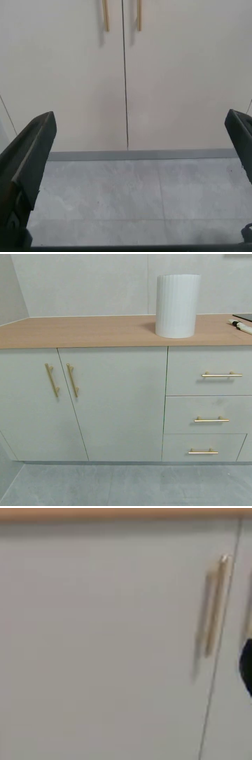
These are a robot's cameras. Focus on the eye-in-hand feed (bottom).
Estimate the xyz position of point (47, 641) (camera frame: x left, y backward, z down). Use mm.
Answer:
(115, -755, 11)

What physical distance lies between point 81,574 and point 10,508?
0.469 ft

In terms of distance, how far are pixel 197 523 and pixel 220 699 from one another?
1.046ft

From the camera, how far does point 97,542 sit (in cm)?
73.4

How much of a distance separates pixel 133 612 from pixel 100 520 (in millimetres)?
152

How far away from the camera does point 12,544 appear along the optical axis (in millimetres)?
675

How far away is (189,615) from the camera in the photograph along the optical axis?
85.8 cm

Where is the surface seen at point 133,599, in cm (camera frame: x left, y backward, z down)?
(-0.6, -79.8, -5.0)

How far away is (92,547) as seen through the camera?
0.733 metres

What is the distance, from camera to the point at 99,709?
848 mm

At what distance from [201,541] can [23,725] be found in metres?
0.377

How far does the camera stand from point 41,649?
0.755 meters

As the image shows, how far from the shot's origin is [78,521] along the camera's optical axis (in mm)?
709

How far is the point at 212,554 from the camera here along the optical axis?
82.9 centimetres

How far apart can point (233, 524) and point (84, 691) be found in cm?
32.7

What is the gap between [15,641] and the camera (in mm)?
730

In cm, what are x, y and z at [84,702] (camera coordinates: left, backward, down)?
(6.7, -83.0, 10.8)
